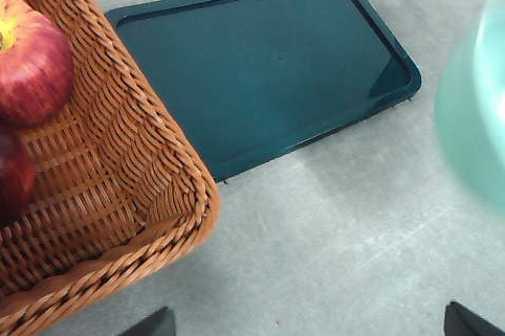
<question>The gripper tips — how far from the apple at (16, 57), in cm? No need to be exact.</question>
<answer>24 centimeters away.</answer>
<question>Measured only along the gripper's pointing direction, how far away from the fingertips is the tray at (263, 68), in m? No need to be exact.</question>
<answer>0.32 meters more.</answer>
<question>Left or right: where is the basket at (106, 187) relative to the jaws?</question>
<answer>Pretty sure it's left.</answer>
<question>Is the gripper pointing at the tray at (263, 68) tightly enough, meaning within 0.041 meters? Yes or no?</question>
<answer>no</answer>
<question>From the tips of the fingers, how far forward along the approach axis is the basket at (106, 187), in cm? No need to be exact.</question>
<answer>Still 19 centimeters.</answer>
